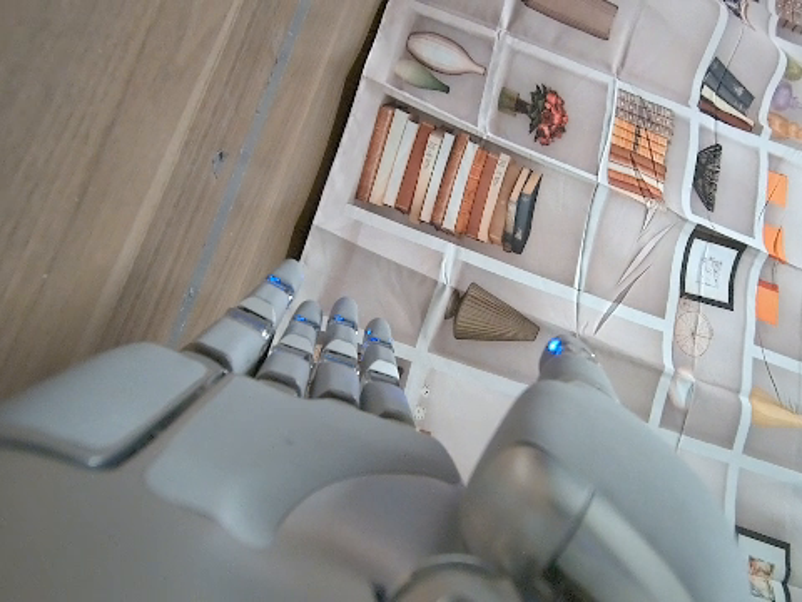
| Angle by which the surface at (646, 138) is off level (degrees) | 90 |
